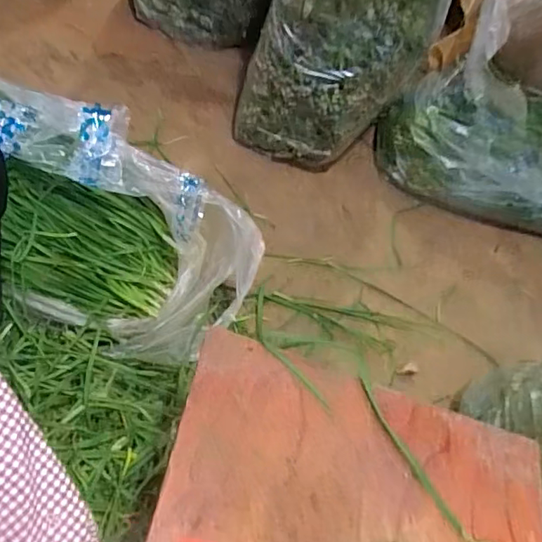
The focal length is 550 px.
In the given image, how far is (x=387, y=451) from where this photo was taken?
2.022 ft

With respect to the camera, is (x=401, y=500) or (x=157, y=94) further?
(x=157, y=94)

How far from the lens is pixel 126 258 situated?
34.77 inches

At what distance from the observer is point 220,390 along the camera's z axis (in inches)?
23.43

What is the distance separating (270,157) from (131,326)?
0.72m

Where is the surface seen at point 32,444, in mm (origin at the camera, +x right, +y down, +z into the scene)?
(-176, 125, 371)

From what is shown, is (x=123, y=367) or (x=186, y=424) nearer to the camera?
(x=186, y=424)

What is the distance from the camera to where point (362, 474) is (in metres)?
0.59

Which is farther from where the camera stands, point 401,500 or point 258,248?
point 258,248

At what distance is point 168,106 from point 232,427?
108.7cm

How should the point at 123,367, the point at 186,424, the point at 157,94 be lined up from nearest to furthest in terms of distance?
the point at 186,424, the point at 123,367, the point at 157,94

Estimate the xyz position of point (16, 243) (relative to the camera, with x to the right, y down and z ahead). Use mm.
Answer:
(-422, -45, 820)

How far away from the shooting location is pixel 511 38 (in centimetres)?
147.2

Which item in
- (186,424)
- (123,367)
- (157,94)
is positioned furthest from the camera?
(157,94)

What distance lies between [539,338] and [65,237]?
3.495 ft

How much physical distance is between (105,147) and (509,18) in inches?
41.69

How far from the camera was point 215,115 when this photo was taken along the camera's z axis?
1404mm

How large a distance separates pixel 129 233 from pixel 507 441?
2.055ft

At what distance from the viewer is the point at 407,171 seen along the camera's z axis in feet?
4.82

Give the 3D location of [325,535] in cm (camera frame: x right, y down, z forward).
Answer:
(4.0, 24.8, 54.8)

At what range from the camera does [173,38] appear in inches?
60.32

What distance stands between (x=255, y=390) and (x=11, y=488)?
0.30 m

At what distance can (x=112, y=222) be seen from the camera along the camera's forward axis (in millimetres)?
939
